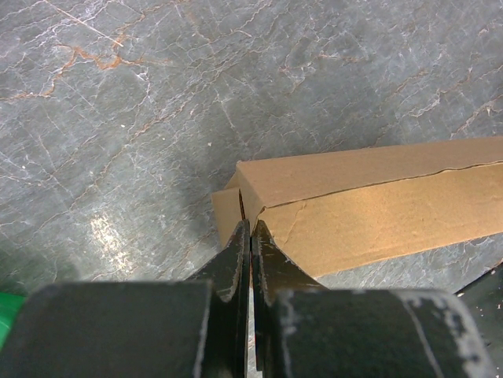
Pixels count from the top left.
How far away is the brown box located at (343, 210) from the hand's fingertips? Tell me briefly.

Straight-line range from the fingertips to the brown box: 4.7cm.

